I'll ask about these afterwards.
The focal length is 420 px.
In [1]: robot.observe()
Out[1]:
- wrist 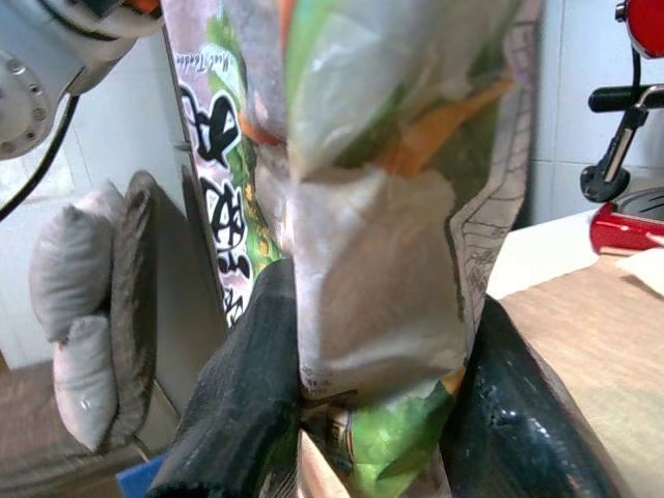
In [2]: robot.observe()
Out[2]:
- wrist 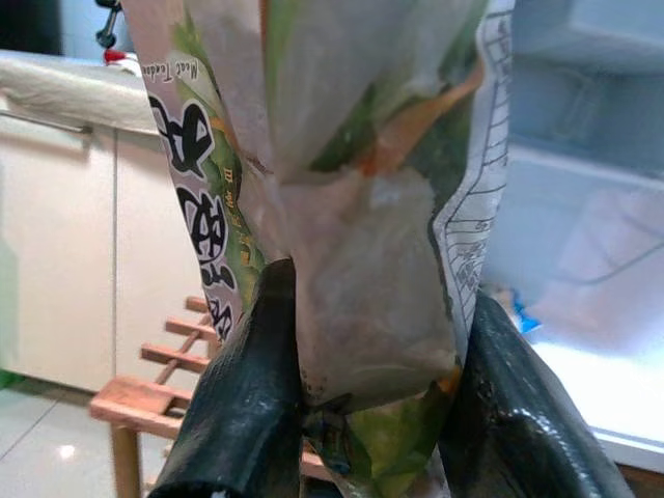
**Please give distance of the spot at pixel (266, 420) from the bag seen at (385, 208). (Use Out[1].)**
3.2 centimetres

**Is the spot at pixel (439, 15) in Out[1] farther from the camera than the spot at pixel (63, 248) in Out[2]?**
No

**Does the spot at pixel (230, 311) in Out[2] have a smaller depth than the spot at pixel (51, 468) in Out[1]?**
Yes

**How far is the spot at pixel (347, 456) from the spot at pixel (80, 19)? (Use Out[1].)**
21.0 centimetres

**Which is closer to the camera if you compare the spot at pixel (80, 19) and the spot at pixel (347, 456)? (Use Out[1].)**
The spot at pixel (347, 456)

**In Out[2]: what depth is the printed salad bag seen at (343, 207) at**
6.4 centimetres

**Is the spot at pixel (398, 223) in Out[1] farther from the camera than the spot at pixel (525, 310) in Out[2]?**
No

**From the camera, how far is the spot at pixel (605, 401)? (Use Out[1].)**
22.4 centimetres

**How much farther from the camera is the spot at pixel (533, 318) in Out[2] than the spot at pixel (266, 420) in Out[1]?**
41.6 centimetres

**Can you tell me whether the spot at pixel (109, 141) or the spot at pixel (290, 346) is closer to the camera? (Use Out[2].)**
The spot at pixel (290, 346)

